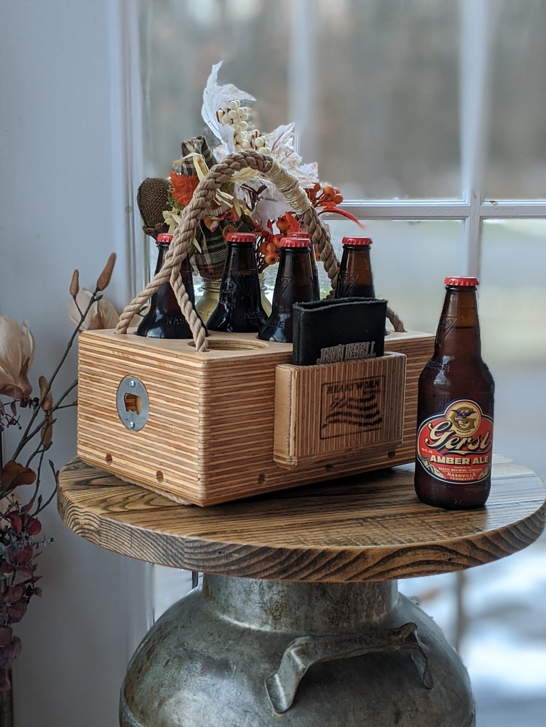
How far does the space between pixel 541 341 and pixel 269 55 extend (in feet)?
2.88

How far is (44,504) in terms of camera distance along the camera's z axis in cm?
159

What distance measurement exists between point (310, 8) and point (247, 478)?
1093mm

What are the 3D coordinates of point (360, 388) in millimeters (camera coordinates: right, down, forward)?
(110, 31, 926)

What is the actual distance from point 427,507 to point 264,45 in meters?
1.08

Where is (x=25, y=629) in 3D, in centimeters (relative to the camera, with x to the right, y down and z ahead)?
(-57, 61, 170)

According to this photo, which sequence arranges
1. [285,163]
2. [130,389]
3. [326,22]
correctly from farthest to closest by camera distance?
1. [326,22]
2. [285,163]
3. [130,389]

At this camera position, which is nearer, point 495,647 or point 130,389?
point 130,389

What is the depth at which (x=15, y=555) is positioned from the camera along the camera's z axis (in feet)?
4.21

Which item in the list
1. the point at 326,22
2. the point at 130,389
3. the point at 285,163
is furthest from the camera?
the point at 326,22

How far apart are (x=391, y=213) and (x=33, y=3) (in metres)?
0.85

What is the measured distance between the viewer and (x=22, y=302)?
1591 millimetres

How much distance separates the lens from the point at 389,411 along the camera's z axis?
0.97 meters

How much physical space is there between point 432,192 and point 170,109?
59 centimetres

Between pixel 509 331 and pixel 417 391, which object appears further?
pixel 509 331

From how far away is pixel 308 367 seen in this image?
0.87 m

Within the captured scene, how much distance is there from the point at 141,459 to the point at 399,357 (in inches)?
14.0

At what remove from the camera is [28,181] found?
5.05 feet

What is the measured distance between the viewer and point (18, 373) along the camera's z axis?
138 centimetres

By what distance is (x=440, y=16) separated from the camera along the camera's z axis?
1.56 metres

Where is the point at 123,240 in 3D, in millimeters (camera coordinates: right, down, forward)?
(-317, -261, 1570)

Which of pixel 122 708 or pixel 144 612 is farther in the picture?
pixel 144 612

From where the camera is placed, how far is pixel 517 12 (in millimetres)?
1562
